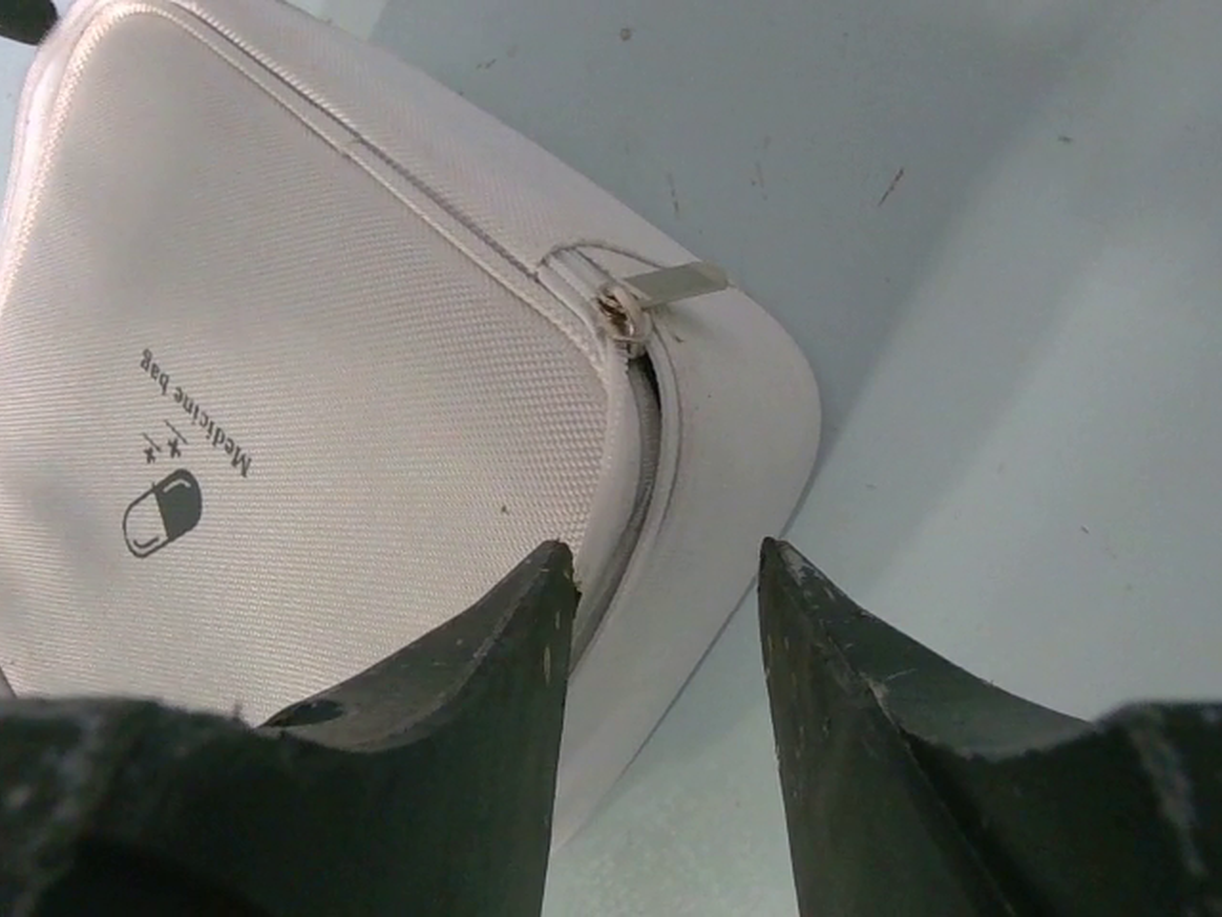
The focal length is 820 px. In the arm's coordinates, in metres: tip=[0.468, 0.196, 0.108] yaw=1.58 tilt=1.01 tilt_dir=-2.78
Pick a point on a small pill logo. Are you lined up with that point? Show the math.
Small pill logo: pixel (163, 514)
Spot straight below the gripper: (826, 534)
Offset right in the picture ≈ -0.159 m
Offset up in the picture ≈ 0.004 m
Picture right, in the arm's axes = (cos(yaw), sin(yaw)) = (cos(1.58), sin(1.58)) = (-0.009, 1.000)
Picture up, in the arm's axes = (-sin(yaw), cos(yaw)) = (-1.000, -0.009)
Move = offset right × picture right + offset up × picture up = -0.159 × (-0.009, 1.000) + 0.004 × (-1.000, -0.009) = (-0.003, -0.159) m
Target = tip + move = (0.468, 0.196) + (-0.003, -0.159) = (0.465, 0.037) m
Length of the move = √((-0.003)² + (-0.159)²) = 0.159 m
Lined up (within 0.02 m)? 0.159 ≥ 0.02, so no
